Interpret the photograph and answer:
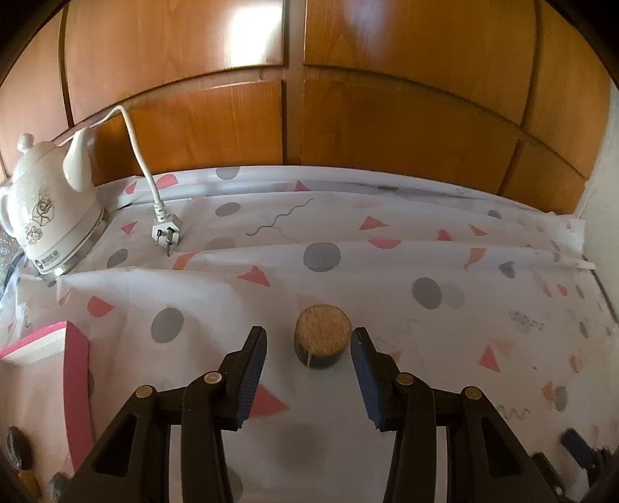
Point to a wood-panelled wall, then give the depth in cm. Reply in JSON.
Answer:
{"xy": [387, 116], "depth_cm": 25.2}

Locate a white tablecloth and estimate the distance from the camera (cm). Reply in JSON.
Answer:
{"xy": [387, 271], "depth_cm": 19.9}

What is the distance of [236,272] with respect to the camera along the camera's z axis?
183mm

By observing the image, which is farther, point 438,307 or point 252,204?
point 252,204

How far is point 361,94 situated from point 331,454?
352mm

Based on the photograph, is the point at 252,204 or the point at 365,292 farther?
the point at 252,204

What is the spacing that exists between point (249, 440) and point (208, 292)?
109mm

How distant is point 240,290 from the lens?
172 millimetres

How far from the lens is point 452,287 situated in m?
0.195

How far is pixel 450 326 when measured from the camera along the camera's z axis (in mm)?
168

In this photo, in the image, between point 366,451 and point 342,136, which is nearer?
point 366,451

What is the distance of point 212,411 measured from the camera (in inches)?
2.40

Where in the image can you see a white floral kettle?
[47,221]

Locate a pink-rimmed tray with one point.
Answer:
(74, 372)

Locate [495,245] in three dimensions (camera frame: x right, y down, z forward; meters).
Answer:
(0.209, -0.027, 0.203)

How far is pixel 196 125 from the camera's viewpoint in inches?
9.80

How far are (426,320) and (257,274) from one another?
14.1 cm

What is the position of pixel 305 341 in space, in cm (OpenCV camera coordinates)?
(-0.1, 4.1, 13.2)

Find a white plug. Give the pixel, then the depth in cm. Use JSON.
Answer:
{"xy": [166, 232], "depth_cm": 20.7}

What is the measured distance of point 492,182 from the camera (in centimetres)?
30.6

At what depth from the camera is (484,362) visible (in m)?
0.143

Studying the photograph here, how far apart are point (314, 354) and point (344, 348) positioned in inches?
0.71
